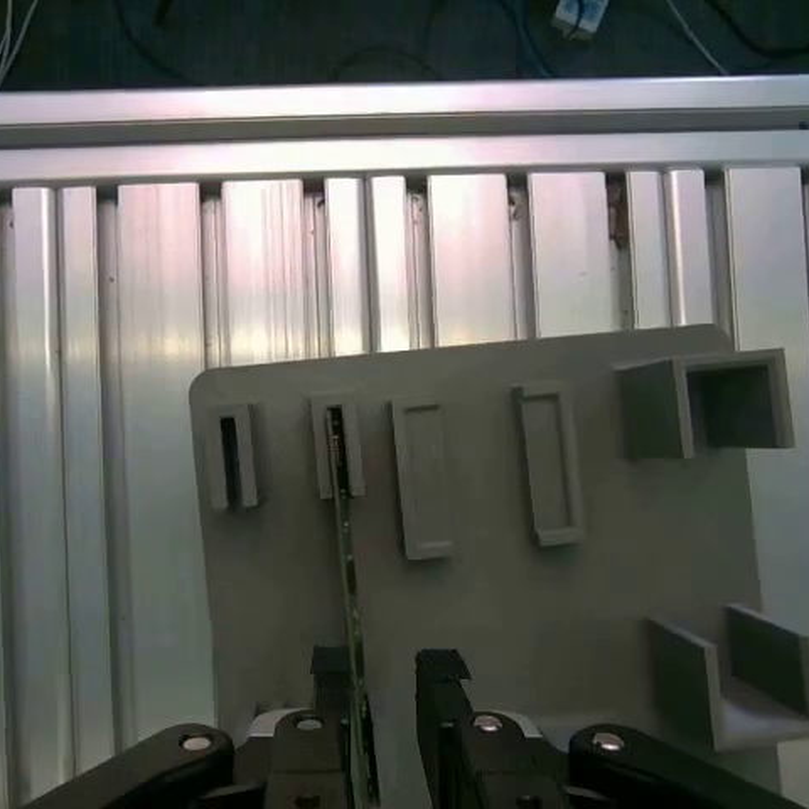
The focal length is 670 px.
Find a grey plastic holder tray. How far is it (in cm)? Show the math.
Location: (518, 540)
Opposite edges: (210, 597), (752, 548)
Size in the image = sqrt((752 - 210)^2 + (597 - 548)^2) = 544 px
True size: about 20.5 cm
Distance = focal length * true size / size in the image = 670 * 20.5 / 544 = 25.2 cm
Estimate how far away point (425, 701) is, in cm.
13.6
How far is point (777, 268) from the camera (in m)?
0.26
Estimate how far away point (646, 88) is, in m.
0.26
